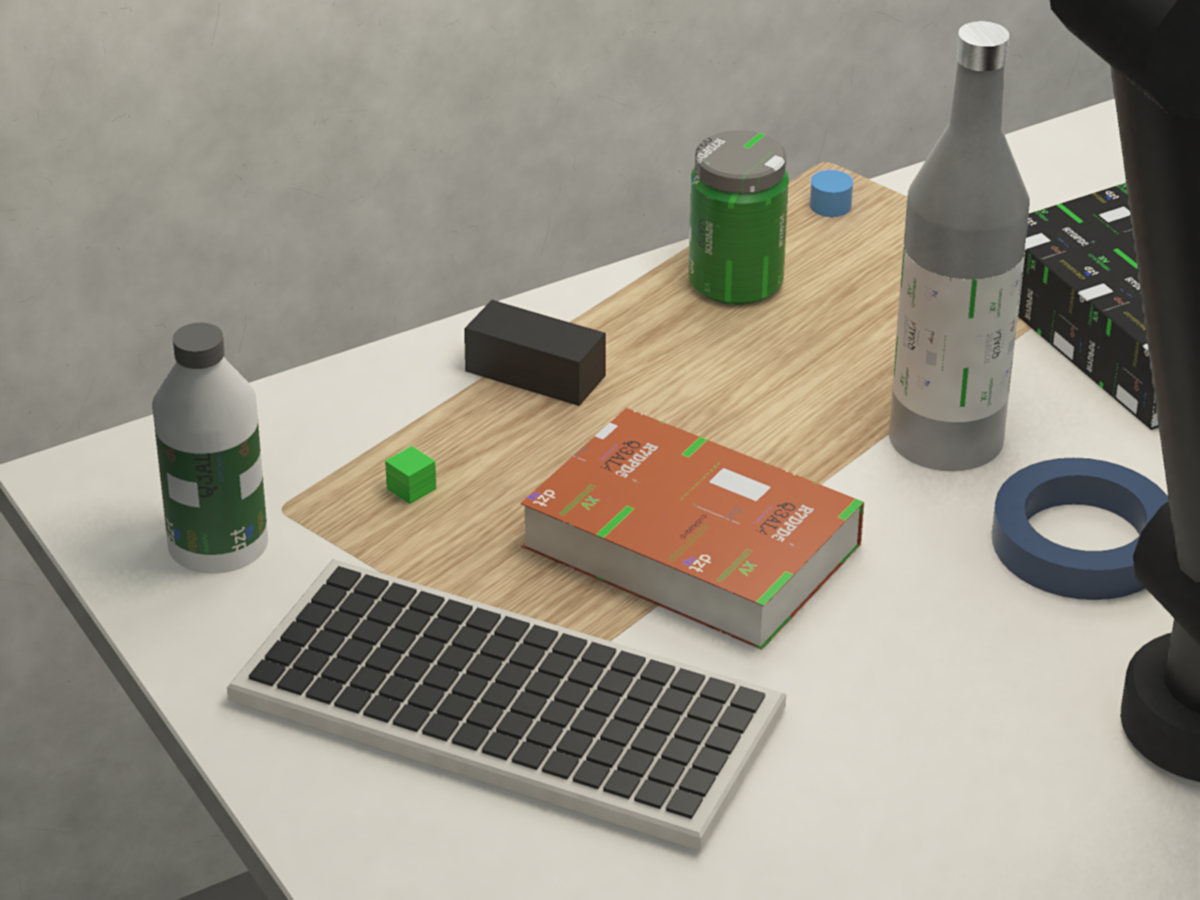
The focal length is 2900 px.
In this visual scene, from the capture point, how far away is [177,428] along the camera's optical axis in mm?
1738

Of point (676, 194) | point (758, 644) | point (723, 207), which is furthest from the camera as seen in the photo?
point (676, 194)

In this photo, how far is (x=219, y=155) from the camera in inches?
88.35

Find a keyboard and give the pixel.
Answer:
(512, 702)

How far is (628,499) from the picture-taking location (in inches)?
71.05

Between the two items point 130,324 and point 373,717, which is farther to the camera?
point 130,324

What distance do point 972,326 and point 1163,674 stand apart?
0.266 m

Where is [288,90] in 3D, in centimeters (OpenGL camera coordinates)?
(-24.1, 27.8, -224.5)

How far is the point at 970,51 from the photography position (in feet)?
5.667

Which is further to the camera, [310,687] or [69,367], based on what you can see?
[69,367]

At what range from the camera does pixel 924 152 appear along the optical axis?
2653mm

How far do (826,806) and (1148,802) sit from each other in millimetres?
183

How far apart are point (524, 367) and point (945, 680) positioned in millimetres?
388

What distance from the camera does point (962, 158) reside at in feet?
5.789

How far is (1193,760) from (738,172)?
0.548 m

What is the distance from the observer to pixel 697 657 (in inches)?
68.52

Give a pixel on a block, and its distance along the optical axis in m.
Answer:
(535, 352), 1.932 m

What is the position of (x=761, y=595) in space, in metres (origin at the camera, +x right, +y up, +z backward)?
(0.096, -0.087, -1.731)

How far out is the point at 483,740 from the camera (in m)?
1.660
